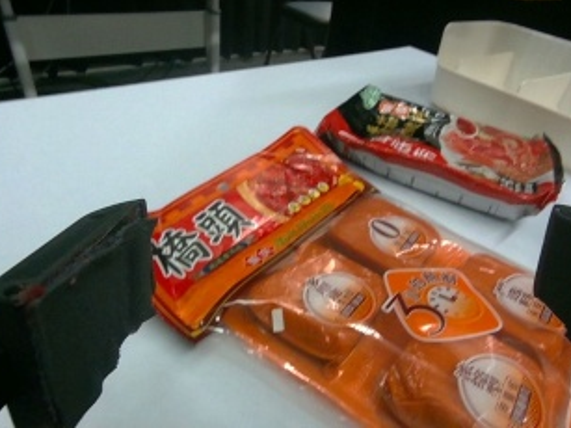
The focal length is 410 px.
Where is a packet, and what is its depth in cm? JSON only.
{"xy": [488, 170], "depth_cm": 31.8}
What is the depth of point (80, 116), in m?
0.358
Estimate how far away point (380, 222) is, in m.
0.254
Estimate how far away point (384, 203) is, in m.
0.276
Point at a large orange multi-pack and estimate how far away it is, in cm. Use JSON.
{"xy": [400, 321], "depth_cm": 19.2}
